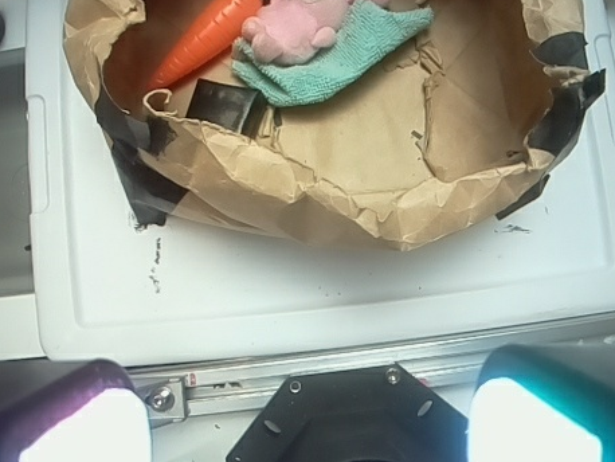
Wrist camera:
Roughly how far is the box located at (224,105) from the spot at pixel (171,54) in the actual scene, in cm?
About 5.2 centimeters

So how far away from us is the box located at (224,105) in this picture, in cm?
About 27.4 centimeters

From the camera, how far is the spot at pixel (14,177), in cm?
About 30.5 centimeters

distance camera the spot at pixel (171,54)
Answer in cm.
About 28.2 centimeters

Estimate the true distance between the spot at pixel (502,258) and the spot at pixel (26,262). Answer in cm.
About 32.5 centimeters

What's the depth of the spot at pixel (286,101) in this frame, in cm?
About 27.8 centimeters

